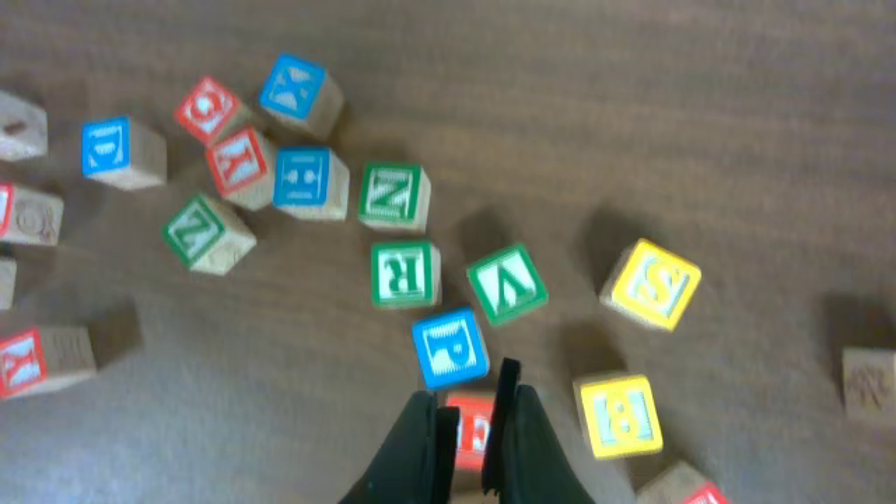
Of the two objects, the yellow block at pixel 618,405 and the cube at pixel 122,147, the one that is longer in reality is the cube.
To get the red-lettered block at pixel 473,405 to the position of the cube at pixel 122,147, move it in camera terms 19.8 cm to the left, 13.1 cm up and 4.8 cm forward.
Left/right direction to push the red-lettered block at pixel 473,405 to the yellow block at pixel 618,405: right.
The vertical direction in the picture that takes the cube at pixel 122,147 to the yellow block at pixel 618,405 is down.
